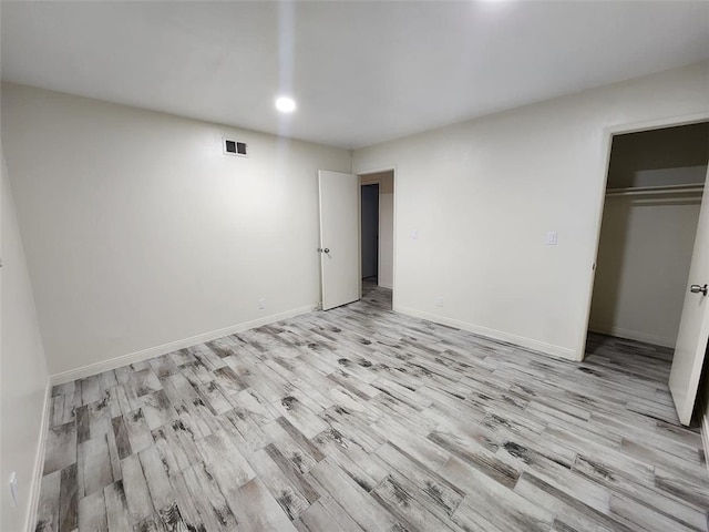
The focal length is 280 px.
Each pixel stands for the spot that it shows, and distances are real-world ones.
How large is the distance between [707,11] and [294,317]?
424 cm

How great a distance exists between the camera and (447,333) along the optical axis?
133 inches

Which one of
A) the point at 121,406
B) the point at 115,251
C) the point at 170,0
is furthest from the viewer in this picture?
the point at 115,251

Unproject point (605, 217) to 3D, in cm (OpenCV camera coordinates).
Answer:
(280, -54, 316)

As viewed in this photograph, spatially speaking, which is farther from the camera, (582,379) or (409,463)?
(582,379)

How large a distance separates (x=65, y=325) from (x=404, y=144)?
3.98 m

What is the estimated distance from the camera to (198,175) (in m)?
2.99

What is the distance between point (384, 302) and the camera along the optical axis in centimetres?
472

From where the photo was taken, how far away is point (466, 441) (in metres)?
1.76

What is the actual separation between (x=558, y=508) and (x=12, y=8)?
358cm

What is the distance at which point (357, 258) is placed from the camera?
4.66m

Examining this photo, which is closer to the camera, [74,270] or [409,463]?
[409,463]

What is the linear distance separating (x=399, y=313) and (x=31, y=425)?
11.7ft

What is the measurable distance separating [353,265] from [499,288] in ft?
7.30

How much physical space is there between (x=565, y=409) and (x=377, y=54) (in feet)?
9.13

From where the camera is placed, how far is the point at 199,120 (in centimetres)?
295

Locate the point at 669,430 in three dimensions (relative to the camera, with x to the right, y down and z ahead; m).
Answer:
(2.03, 1.06, 1.82)

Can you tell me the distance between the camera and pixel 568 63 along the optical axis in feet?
6.54

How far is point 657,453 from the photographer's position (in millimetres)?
1650

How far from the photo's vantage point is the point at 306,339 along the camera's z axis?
3.26m

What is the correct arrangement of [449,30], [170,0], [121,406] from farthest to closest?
[121,406] > [449,30] > [170,0]

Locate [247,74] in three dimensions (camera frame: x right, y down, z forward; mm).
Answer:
(-789, -1410, 2088)

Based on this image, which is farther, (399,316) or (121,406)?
(399,316)
